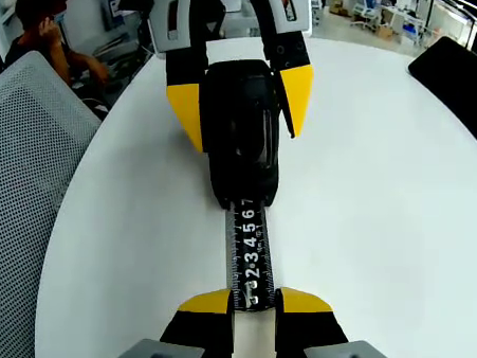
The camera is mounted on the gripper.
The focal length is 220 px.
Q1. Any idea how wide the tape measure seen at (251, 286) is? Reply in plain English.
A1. 2.3 centimetres or so.

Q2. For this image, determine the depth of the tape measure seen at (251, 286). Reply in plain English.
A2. Estimated at 11.6 centimetres.

